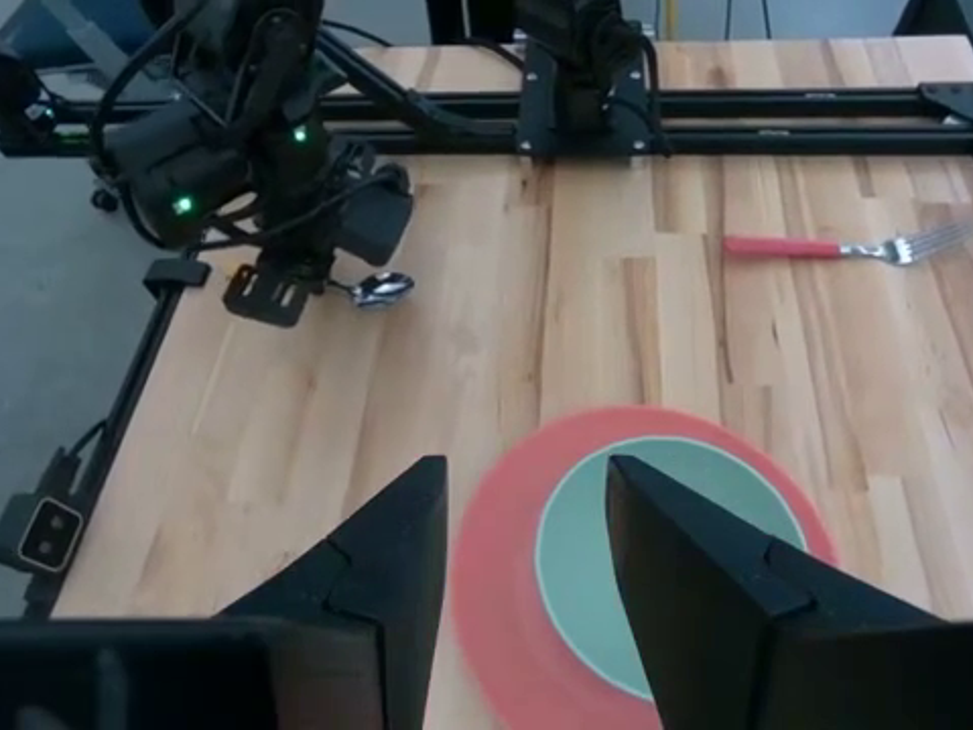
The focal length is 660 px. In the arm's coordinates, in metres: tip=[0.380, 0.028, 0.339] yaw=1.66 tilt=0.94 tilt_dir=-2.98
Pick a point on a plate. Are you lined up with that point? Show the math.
Plate: at (510, 529)
Going straight down, the gripper lands at: (546, 712)
Offset right in the picture ≈ -0.018 m
Offset up in the picture ≈ 0.112 m
Picture right, in the arm's axes = (cos(yaw), sin(yaw)) = (cos(1.66), sin(1.66)) = (-0.089, 0.996)
Picture up, in the arm's axes = (-sin(yaw), cos(yaw)) = (-0.996, -0.089)
Move = offset right × picture right + offset up × picture up = -0.018 × (-0.089, 0.996) + 0.112 × (-0.996, -0.089) = (-0.110, -0.028) m
Target = tip + move = (0.380, 0.028) + (-0.110, -0.028) = (0.270, 0.000) m
Length of the move = √((-0.110)² + (-0.028)²) = 0.114 m
Lined up (within 0.02 m)? 0.114 ≥ 0.02, so no
